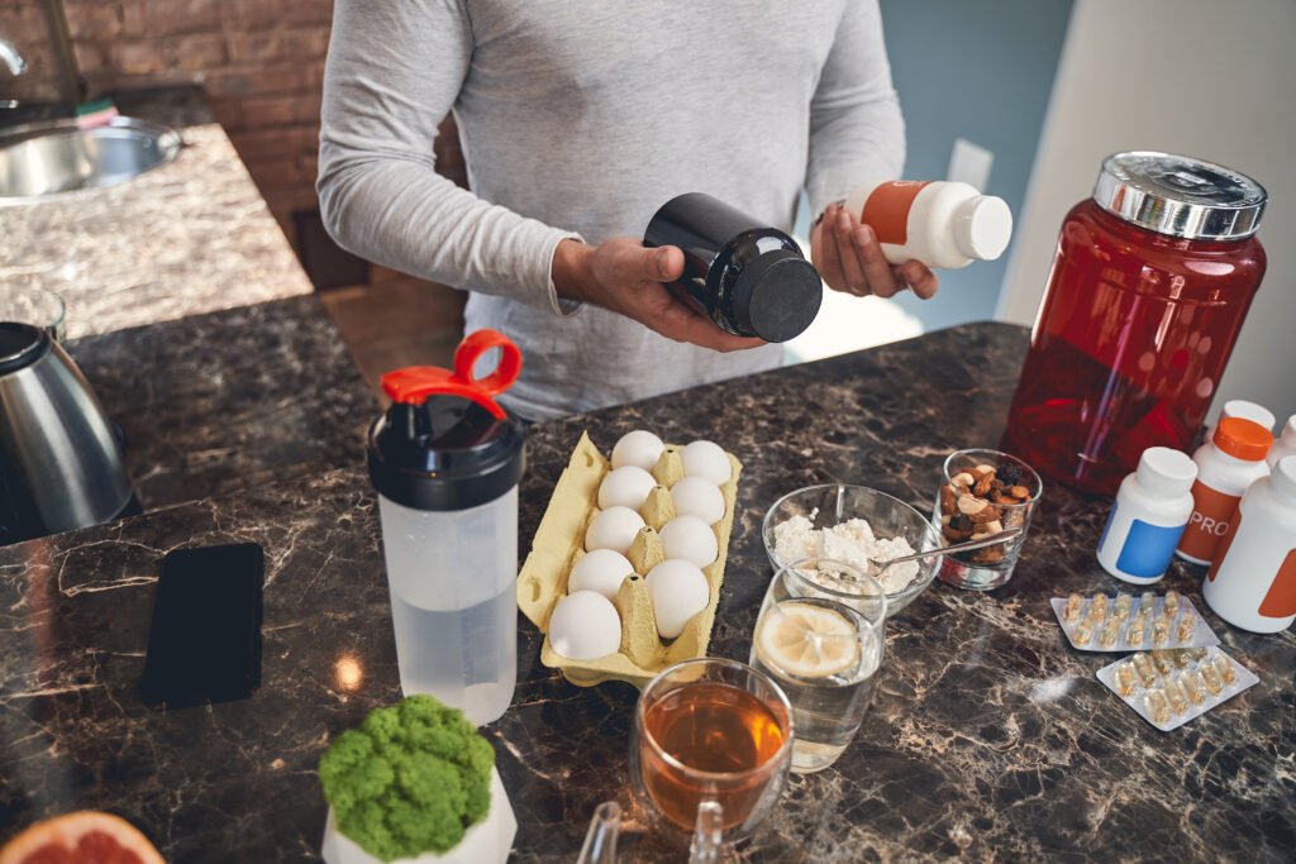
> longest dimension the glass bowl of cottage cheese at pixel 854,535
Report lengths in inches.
About 4.9 inches.
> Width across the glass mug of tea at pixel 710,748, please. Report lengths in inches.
About 3.5 inches.
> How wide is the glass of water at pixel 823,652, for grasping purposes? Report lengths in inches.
About 3.0 inches.
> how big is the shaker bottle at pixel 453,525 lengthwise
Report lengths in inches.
About 8.0 inches.
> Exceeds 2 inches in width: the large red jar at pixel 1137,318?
Yes.
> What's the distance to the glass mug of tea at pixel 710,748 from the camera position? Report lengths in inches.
About 30.6 inches.
